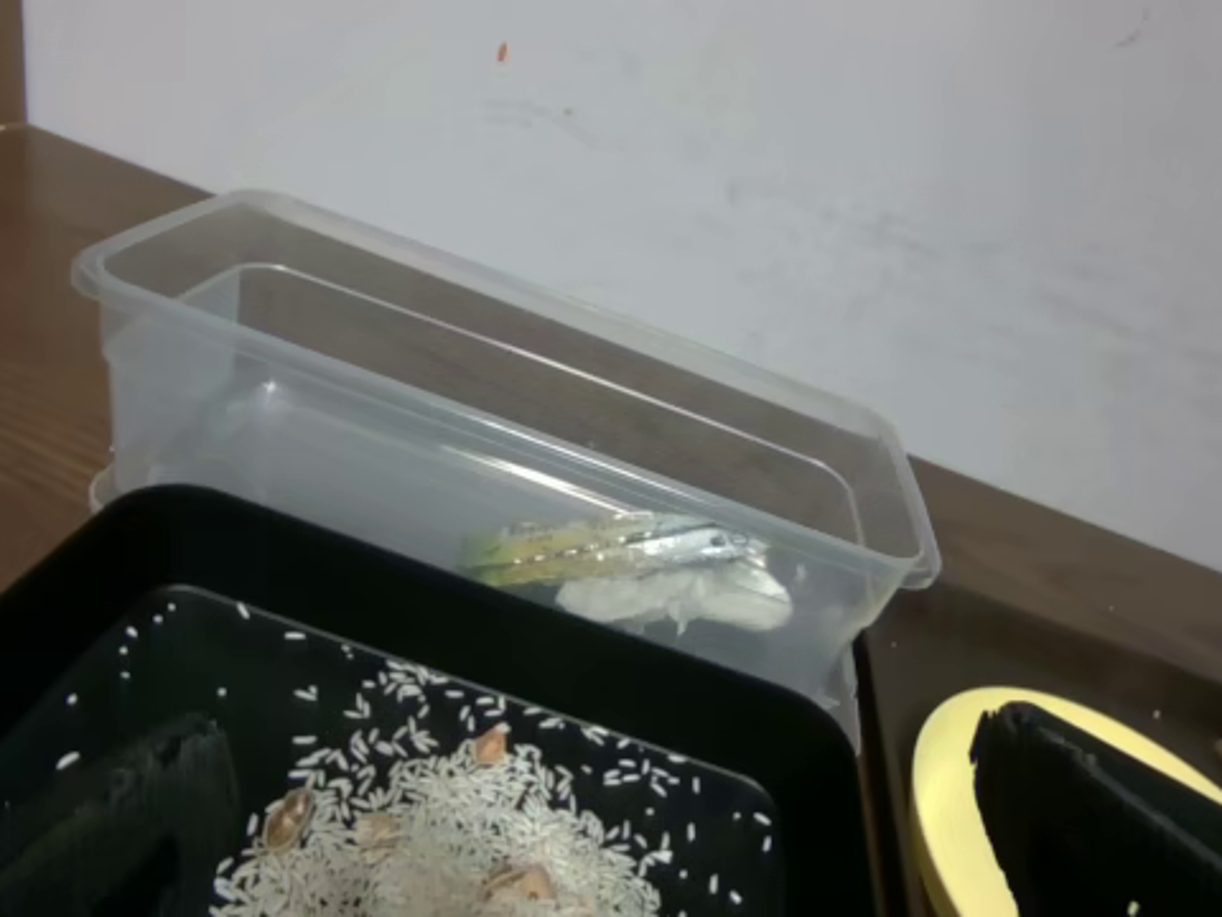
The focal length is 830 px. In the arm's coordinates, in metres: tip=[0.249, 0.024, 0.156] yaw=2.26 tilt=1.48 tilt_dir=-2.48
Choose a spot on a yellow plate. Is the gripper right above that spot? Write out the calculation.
Yellow plate: at (963, 877)
Going straight down, the gripper lands: below the image
Offset right in the image ≈ 0.192 m
Offset up in the image ≈ 0.114 m
Image right, in the arm's axes = (cos(yaw), sin(yaw)) = (cos(2.26), sin(2.26)) = (-0.636, 0.772)
Image up, in the arm's axes = (-sin(yaw), cos(yaw)) = (-0.772, -0.636)
Move = offset right × image right + offset up × image up = 0.192 × (-0.636, 0.772) + 0.114 × (-0.772, -0.636) = (-0.210, 0.076) m
Goal = tip + move = (0.249, 0.024) + (-0.210, 0.076) = (0.039, 0.100) m
Distance to move = √((-0.210)² + 0.076²) = 0.223 m
Lined up (within 0.02 m)? 0.223 ≥ 0.02, so no
